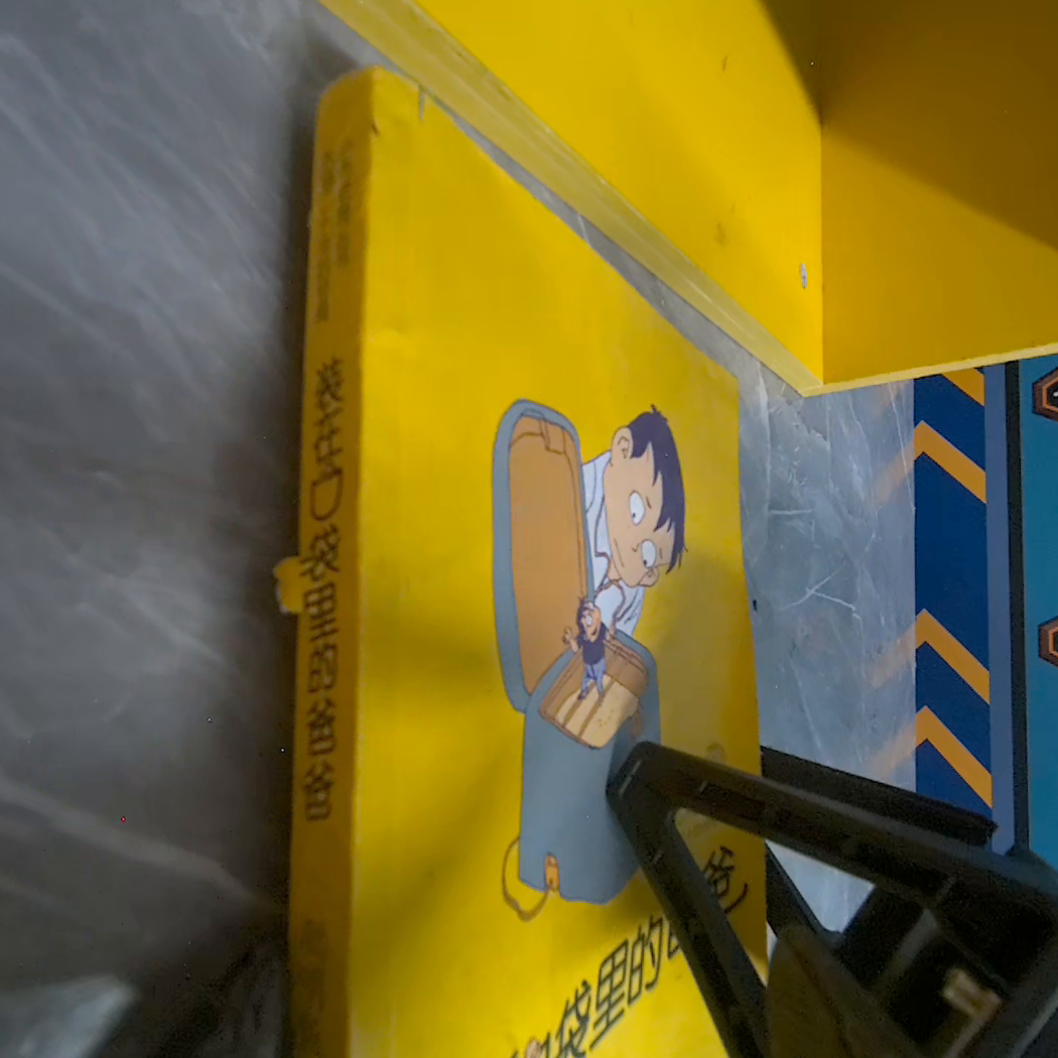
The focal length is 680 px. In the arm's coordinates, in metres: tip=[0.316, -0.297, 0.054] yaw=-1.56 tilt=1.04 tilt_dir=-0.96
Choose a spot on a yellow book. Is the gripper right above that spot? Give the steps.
Yellow book: pixel (513, 583)
Going straight down, the gripper lands at: (446, 944)
Gap right in the image: about 0.017 m
Gap up in the image: about 0.052 m
Image right, in the arm's axes = (cos(yaw), sin(yaw)) = (cos(-1.56), sin(-1.56)) = (0.011, -1.000)
Image up, in the arm's axes = (-sin(yaw), cos(yaw)) = (1.000, 0.011)
Move = gap right * image right + gap up * image up = 0.017 * (0.011, -1.000) + 0.052 * (1.000, 0.011) = (0.052, -0.016) m
New position = tip + move = (0.316, -0.297) + (0.052, -0.016) = (0.368, -0.313) m
Length of the move = sqrt(0.052^2 + (-0.016)^2) = 0.054 m
Lined up (within 0.02 m)? 0.054 >= 0.02, so no
